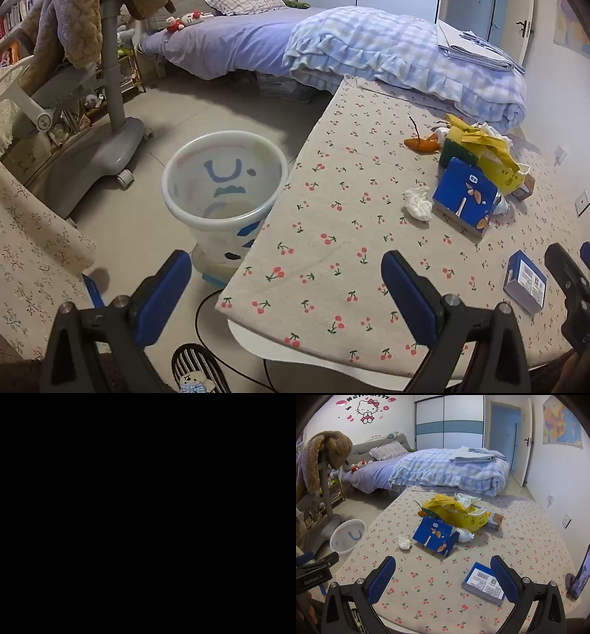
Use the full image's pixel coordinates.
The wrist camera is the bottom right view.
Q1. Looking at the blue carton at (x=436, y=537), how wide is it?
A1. 71 millimeters or so.

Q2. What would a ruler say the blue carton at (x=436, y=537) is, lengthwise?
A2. Best guess, 103 millimeters.

